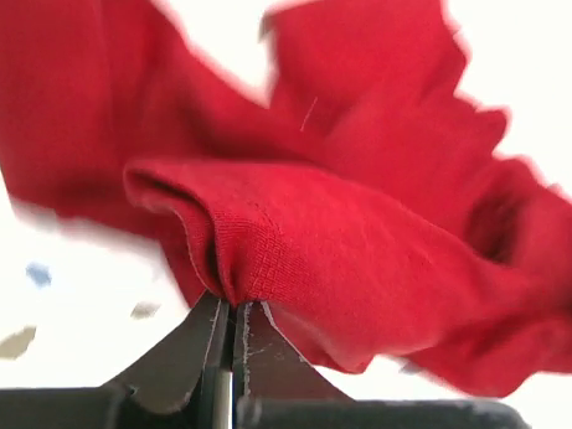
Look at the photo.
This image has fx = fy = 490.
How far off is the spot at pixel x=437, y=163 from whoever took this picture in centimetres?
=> 37.1 cm.
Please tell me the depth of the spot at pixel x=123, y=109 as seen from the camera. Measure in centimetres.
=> 26.5 cm.
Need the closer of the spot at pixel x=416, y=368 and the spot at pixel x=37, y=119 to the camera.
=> The spot at pixel x=37, y=119.
